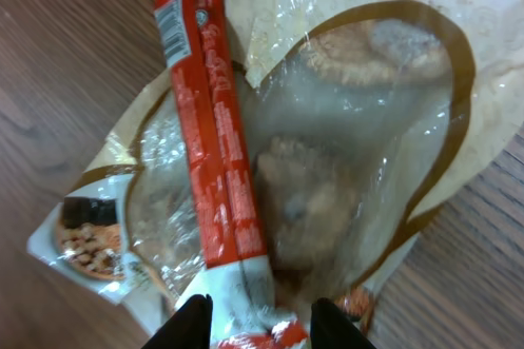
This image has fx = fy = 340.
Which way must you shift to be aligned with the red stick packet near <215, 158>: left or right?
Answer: left
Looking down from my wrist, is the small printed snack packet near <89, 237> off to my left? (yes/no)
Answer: yes
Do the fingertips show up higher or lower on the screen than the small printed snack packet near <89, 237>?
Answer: lower
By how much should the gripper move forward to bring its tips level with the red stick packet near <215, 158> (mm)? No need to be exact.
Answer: 44 millimeters
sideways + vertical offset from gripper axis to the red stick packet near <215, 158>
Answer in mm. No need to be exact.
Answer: left 17 millimeters; up 30 millimeters
